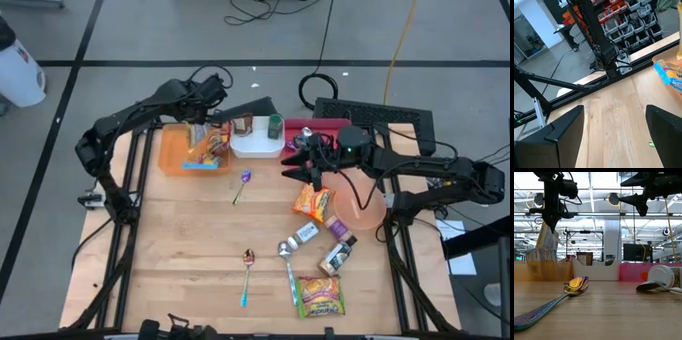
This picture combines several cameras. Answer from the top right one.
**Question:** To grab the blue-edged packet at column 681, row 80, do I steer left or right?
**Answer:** right

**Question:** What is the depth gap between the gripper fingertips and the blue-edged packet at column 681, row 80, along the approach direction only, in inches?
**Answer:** 9.1 inches

